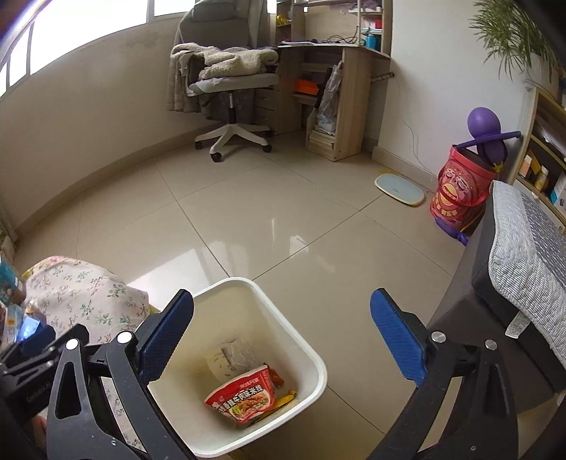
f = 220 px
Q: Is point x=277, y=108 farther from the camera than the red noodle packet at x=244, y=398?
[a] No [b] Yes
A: [b]
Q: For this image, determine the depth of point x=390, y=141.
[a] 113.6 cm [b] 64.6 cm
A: [a]
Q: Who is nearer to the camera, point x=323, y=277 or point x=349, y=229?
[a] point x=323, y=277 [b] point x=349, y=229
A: [a]
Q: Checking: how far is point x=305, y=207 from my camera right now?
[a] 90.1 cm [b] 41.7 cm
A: [a]
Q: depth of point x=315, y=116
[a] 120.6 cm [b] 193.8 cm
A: [a]
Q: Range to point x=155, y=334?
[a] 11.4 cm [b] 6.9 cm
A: [b]
